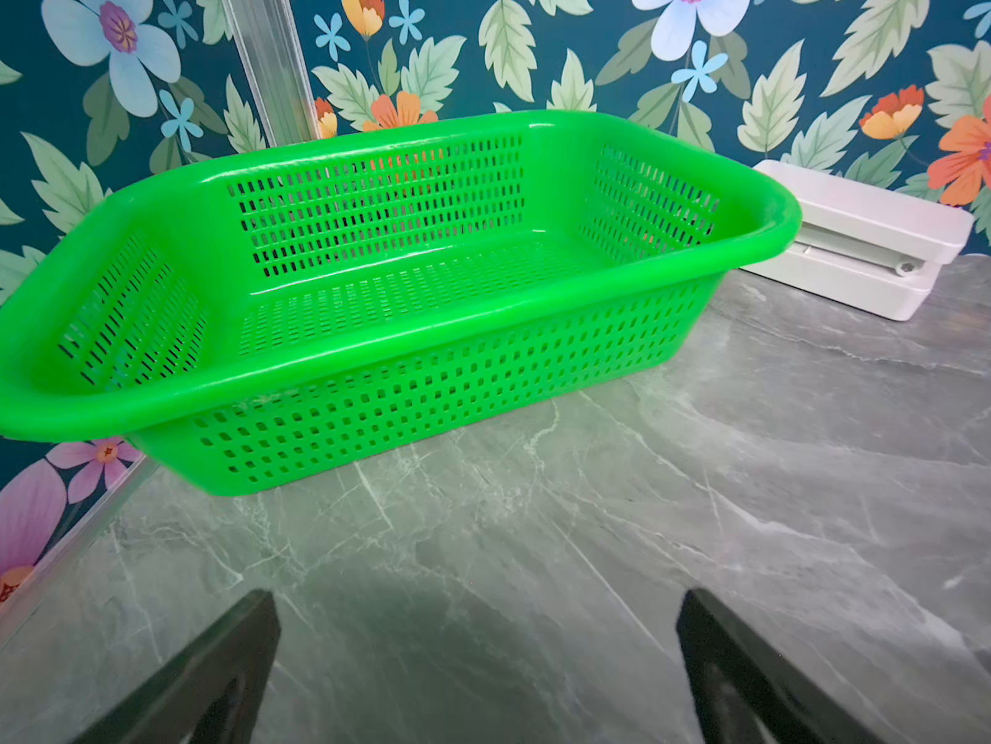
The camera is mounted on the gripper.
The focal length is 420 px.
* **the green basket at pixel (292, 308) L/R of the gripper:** left
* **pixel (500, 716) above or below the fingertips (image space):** below
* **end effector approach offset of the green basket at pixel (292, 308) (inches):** 10.7
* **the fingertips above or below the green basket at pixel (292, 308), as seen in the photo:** below
